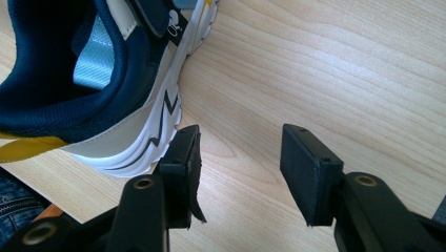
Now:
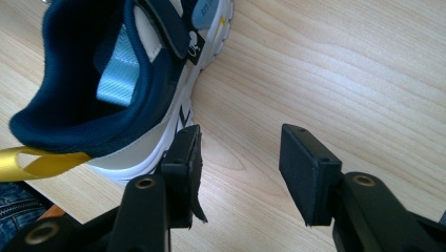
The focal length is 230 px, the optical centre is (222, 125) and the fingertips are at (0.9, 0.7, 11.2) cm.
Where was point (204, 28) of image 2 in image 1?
[187, 9]
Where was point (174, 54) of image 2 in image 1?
[150, 31]
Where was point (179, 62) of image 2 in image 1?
[158, 42]
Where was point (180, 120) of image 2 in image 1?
[166, 106]
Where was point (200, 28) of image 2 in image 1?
[182, 8]
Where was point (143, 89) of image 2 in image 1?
[119, 70]
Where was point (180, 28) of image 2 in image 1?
[157, 5]
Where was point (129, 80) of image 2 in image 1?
[106, 62]
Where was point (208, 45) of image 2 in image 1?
[193, 27]
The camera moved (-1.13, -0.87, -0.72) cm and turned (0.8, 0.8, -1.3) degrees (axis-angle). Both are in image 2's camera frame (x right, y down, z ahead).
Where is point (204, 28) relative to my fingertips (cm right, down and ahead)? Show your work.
In image 1: (187, 9)
Lens distortion: small
With the camera's turn undone = (187, 9) rotated by (-0.8, -0.8, 1.3) degrees = (187, 12)
Parallax in x = 187 - 204 = -17 px
Pixels from centre = 187 - 222 = -35 px
Depth = (focal length × move right - pixels from centre × move ahead) / parallax = (230 × (-1.13) - (-35) × (-0.72)) / (-17) = (-259.9 - 25.2) / (-17) = -285.1 / (-17) = 16.8 cm
Right of the camera = (x - centre x) × depth / focal length = (204 - 222) × 16.8 / 230 = -1.3 cm
Down from the camera = (y - centre y) × depth / focal length = (28 - 125) × 16.8 / 230 = -7.1 cm
From the fingertips = (right, down, depth) - fingertips = (-1.3, -7.1, 16.8) - (0.9, 0.7, 11.2) = (-2.2, -7.8, 5.6) cm
Between the fingers? no
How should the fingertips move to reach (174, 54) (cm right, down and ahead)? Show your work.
In image 1: (150, 31)
Lens distortion: small
With the camera's turn undone = (150, 31) rotated by (-0.8, -0.8, 1.3) degrees = (149, 33)
Parallax in x = 149 - 174 = -25 px
Pixels from centre = 149 - 222 = -73 px
Depth = (focal length × move right - pixels from centre × move ahead) / parallax = (230 × (-1.13) - (-73) × (-0.72)) / (-25) = (-259.9 - 52.56) / (-25) = -312.46 / (-25) = 12.5 cm
Right of the camera = (x - centre x) × depth / focal length = (174 - 222) × 12.5 / 230 = -2.6 cm
Down from the camera = (y - centre y) × depth / focal length = (54 - 125) × 12.5 / 230 = -3.9 cm
From the fingertips = (right, down, depth) - fingertips = (-2.6, -3.9, 12.5) - (0.9, 0.7, 11.2) = (-3.5, -4.6, 1.3) cm
Between the fingers? no
